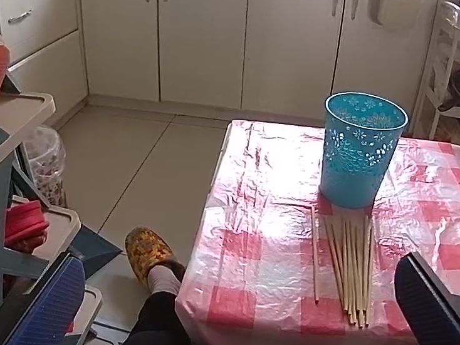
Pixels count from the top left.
To turn away from the blue perforated cup, should the wrist camera pan left or right? left
If you covered the half of the photo that doesn't show the blue perforated cup, which half would stay visible, right or left? right
